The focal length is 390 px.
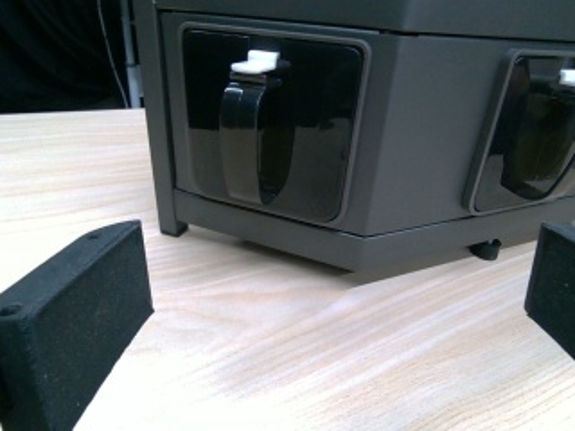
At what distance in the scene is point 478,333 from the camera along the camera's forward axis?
194mm

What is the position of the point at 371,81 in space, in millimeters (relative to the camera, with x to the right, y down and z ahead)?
(36, -57, 166)

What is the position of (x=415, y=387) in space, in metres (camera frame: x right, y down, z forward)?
(0.055, 0.074, 0.165)

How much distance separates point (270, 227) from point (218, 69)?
0.286ft

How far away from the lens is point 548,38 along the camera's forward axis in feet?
0.602

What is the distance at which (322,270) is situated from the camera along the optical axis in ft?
0.768

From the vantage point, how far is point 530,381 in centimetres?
16.9

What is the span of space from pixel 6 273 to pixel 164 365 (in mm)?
115

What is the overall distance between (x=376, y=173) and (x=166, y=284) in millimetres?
128

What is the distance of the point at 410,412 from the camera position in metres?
0.154

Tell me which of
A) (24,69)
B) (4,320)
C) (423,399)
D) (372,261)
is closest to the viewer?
(4,320)

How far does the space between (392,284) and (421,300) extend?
19 millimetres

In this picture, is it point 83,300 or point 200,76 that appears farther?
point 200,76

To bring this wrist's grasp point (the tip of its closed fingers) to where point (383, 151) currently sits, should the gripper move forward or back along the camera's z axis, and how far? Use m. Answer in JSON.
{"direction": "forward", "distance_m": 0.067}

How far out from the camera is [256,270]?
0.759 feet

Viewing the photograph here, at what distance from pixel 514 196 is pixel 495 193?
0.020 metres

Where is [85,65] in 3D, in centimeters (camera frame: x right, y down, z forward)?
(-100.5, -74.7, 197.1)

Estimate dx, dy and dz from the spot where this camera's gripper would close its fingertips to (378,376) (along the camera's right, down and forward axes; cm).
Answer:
(2.6, 6.3, 5.6)

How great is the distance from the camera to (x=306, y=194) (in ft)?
0.662

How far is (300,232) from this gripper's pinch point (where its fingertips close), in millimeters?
103

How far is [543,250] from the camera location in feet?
0.290

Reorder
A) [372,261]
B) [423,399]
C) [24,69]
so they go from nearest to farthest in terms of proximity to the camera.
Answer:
[423,399] < [372,261] < [24,69]

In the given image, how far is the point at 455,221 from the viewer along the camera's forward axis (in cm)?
22.2

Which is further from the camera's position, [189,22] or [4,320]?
[189,22]

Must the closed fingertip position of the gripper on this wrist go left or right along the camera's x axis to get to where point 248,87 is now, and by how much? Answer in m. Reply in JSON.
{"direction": "left", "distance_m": 0.030}

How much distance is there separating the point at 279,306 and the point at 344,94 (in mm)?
111

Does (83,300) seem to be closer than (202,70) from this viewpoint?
Yes
